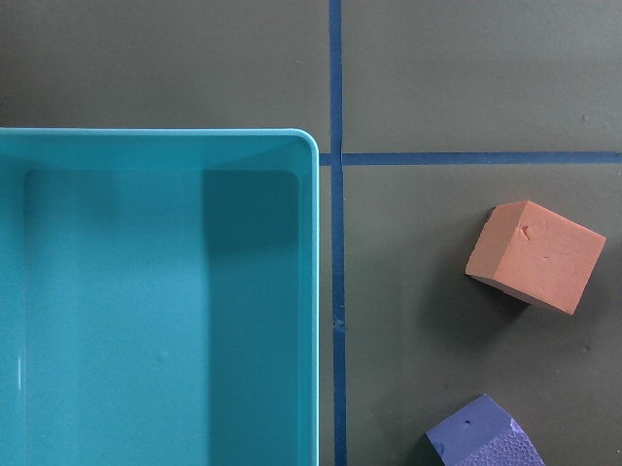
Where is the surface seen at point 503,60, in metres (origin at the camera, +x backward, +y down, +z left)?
(-0.374, -0.145, -0.159)

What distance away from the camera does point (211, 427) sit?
14.44 inches

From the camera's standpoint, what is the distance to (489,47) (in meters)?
0.373

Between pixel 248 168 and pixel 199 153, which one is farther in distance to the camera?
pixel 248 168

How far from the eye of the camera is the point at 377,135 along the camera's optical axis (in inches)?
14.60

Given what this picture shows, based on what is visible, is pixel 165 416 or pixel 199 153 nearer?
pixel 199 153

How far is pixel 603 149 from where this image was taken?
1.238 ft

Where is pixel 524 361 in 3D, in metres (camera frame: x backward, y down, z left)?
(-0.377, 0.105, -0.178)

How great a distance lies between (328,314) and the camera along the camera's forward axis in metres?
0.371

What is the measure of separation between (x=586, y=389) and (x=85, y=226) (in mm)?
435

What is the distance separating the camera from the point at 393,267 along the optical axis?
0.372 metres

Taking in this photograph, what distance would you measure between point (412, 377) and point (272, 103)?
0.829ft

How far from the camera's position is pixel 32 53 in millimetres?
360

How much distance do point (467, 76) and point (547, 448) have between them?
1.045 feet

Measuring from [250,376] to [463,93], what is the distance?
11.43 inches

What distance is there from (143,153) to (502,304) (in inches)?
12.02

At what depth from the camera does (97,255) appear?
36.2 cm

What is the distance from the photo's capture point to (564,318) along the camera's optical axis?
378 millimetres

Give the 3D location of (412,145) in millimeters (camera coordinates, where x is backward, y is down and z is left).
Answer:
(-372, -75, -83)

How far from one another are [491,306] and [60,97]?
1.277 ft
